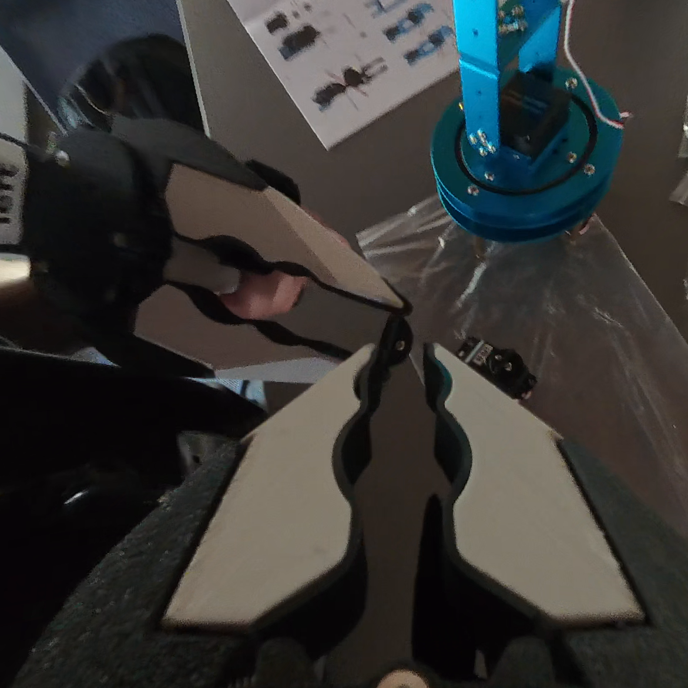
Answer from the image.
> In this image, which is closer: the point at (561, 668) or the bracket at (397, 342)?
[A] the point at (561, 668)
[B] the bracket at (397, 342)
[A]
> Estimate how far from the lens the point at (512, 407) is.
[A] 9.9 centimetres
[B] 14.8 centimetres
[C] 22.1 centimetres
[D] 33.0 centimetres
[A]
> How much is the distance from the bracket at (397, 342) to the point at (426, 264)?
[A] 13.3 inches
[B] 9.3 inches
[B]
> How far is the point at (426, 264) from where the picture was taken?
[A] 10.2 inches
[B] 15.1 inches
[B]
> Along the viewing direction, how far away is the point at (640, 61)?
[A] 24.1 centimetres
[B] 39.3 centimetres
[B]
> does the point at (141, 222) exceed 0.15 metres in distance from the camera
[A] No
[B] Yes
[B]
